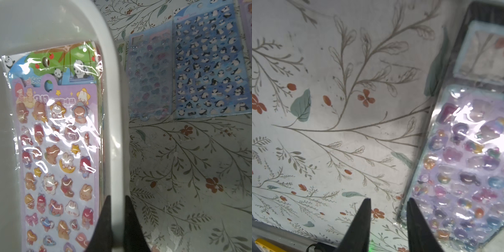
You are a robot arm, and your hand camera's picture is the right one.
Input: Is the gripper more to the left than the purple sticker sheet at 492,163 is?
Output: yes
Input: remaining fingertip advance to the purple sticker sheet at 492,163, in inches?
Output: 0.7
